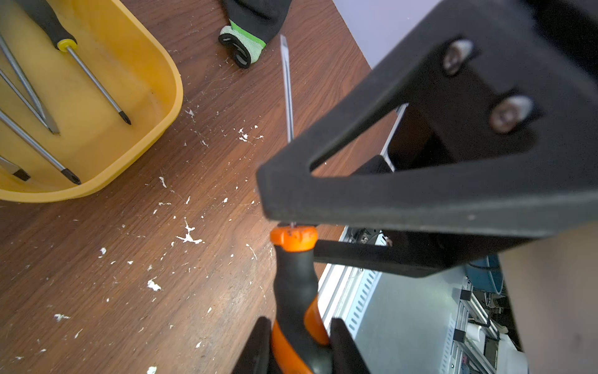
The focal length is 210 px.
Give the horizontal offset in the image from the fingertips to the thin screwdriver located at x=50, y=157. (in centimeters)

Roughly 22.0cm left for the thin screwdriver located at x=50, y=157.

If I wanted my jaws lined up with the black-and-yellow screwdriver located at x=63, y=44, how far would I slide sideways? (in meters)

My estimate is 0.219m left.

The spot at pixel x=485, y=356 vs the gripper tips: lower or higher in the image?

The spot at pixel x=485, y=356 is lower in the image.

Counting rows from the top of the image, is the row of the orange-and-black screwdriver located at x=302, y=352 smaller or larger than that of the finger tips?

The row number is larger for the orange-and-black screwdriver located at x=302, y=352.

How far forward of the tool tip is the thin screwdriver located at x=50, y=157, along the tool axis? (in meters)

Roughly 0.120m ahead of the tips.

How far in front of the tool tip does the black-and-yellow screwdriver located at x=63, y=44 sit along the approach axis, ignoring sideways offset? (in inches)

6.8in ahead.

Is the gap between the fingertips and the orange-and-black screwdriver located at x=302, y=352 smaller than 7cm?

Yes.

